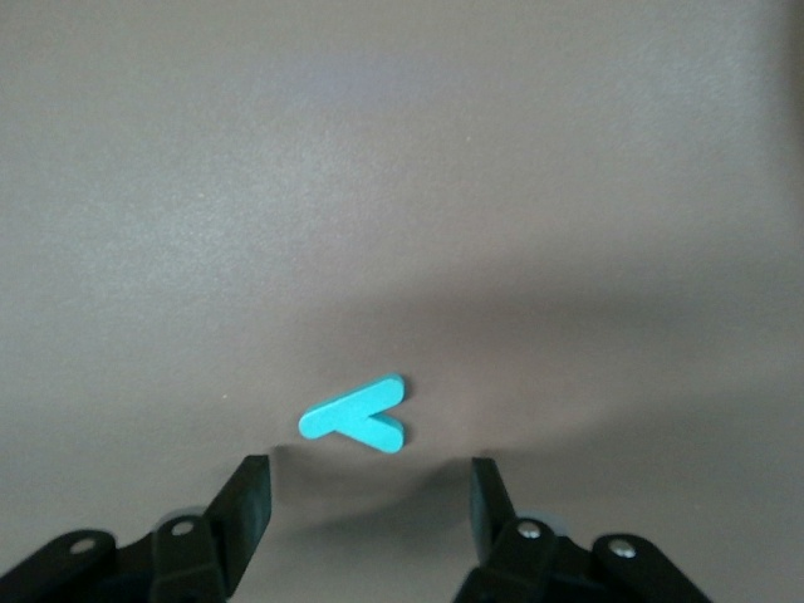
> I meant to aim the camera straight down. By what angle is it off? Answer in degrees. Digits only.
5
